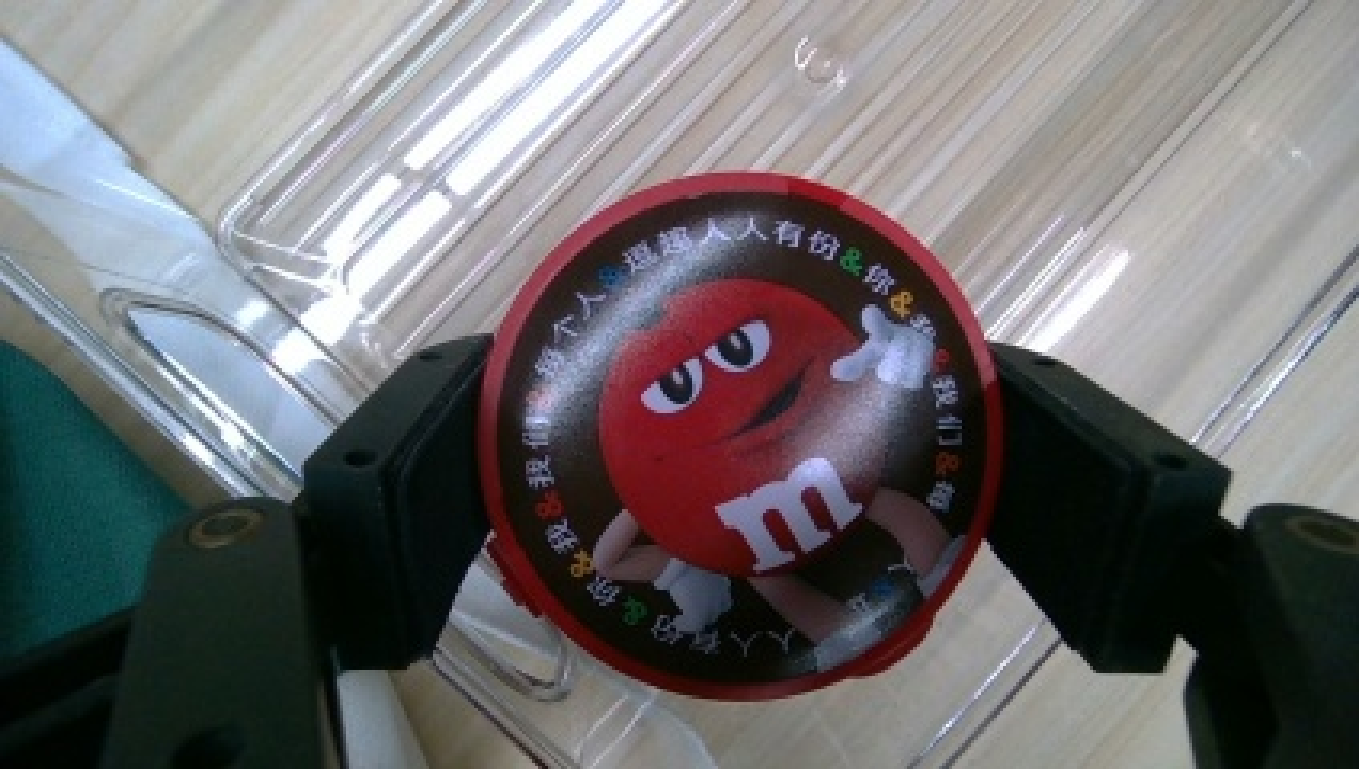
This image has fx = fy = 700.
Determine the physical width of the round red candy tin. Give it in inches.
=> 2.3 in.
